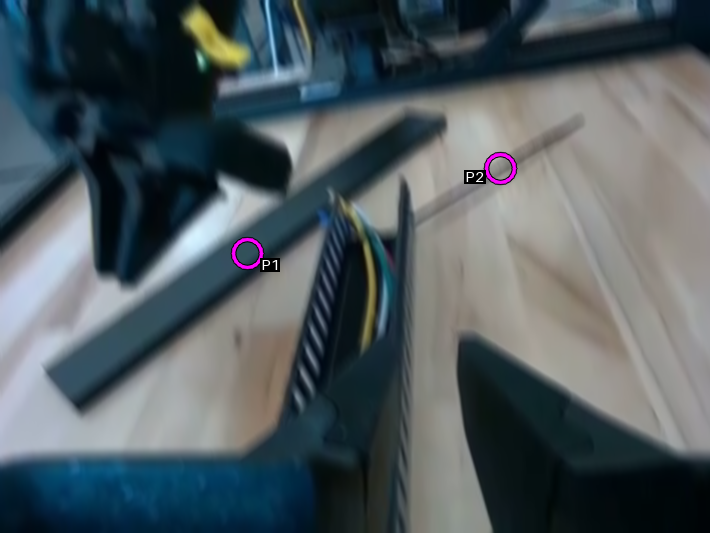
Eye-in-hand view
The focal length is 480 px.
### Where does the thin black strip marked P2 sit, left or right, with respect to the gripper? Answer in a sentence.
To grasp the thin black strip marked P2, the jaws have to slide right.

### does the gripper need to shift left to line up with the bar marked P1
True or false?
True

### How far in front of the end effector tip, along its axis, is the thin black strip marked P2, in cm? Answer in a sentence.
The remaining forward travel before the fingers are even with the thin black strip marked P2 is 31.3 centimetres.

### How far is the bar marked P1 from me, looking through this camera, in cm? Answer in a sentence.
Relative to the camera, the bar marked P1 sits at a depth of 37.4 centimetres.

